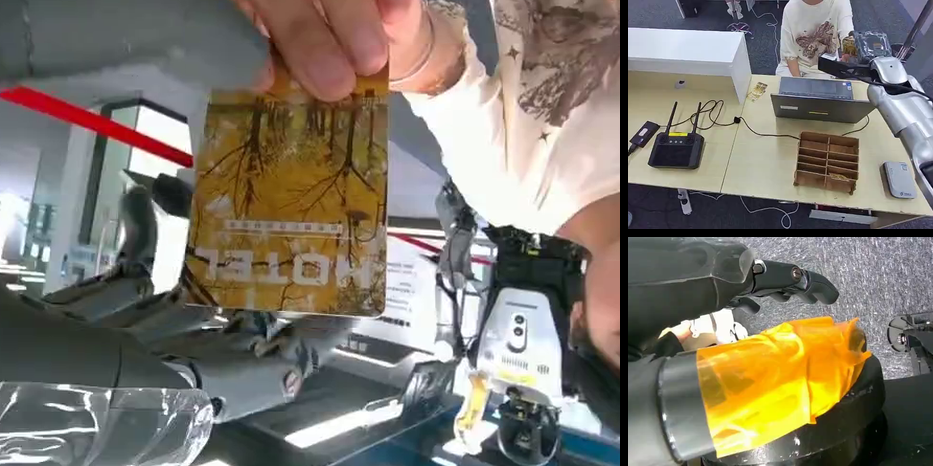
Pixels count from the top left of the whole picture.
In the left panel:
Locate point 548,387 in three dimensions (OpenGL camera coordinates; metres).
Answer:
(0.692, -0.453, -1.399)

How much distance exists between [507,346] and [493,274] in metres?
0.24

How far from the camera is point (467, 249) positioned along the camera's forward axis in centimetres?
168.6

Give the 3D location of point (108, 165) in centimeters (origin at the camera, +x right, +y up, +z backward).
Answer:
(-114.8, 38.3, -247.5)

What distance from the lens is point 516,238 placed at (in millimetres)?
1567

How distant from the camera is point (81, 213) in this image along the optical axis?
2.44 metres

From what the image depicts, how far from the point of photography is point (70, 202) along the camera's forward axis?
2473 millimetres

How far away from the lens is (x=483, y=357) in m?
1.52

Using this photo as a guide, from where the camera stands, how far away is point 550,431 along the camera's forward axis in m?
1.52

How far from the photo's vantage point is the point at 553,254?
1.48 m

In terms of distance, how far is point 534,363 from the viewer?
1422 millimetres
